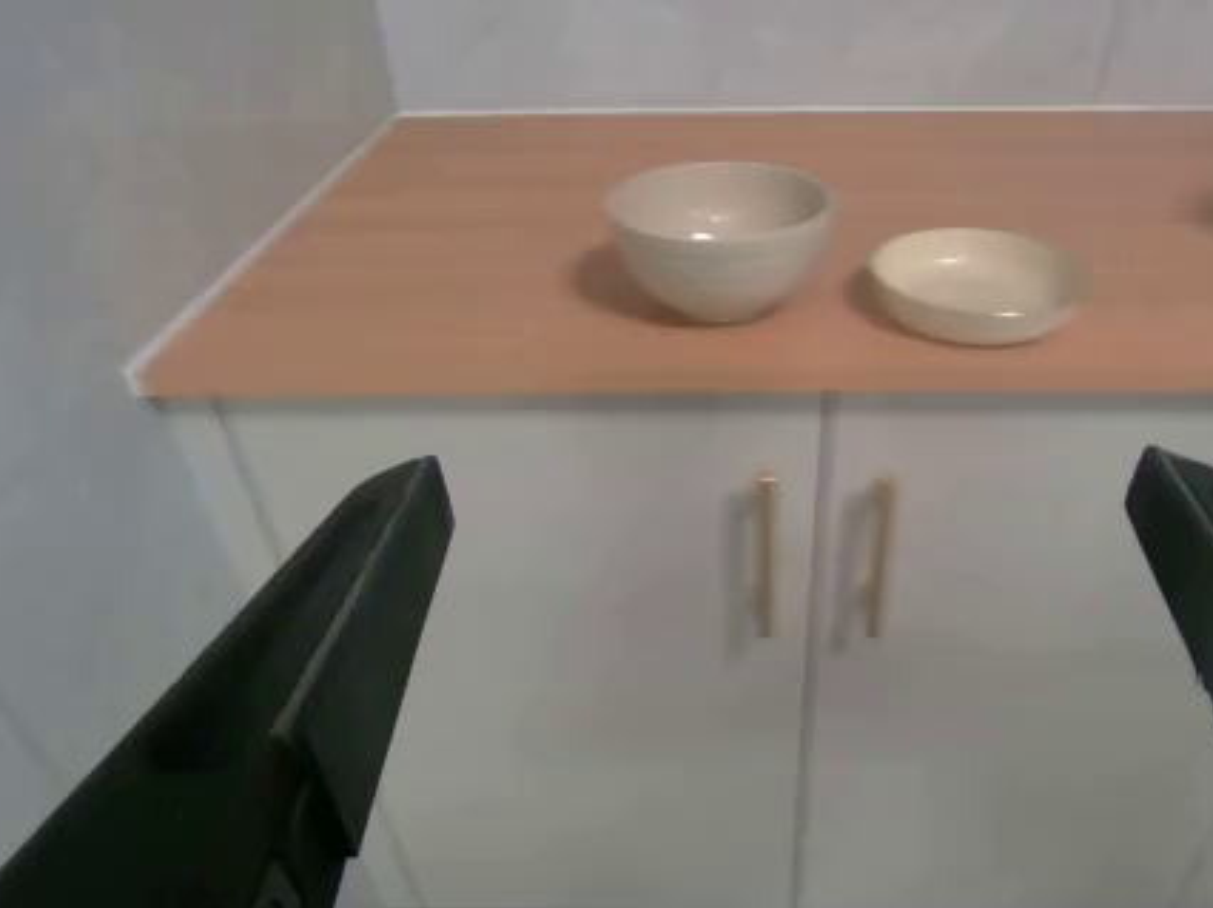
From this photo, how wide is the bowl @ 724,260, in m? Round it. 0.12
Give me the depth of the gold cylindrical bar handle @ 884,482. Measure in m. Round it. 0.62
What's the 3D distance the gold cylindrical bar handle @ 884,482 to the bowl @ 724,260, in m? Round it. 0.18
